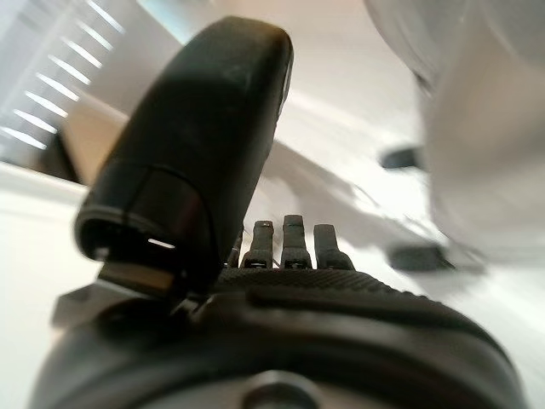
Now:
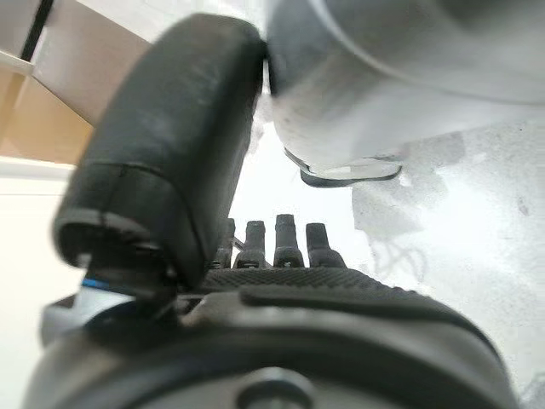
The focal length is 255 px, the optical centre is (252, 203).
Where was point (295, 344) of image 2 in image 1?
on the gripper
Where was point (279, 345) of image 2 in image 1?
on the gripper
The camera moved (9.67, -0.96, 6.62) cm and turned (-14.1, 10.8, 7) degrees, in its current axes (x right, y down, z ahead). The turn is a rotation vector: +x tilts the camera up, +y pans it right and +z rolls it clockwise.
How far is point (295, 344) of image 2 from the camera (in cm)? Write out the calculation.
Match in image 1: it moves with the camera, so can't triangulate
Depth: about 4.7 cm
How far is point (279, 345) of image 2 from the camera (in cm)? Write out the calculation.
Match in image 1: it moves with the camera, so can't triangulate
Depth: about 4.7 cm
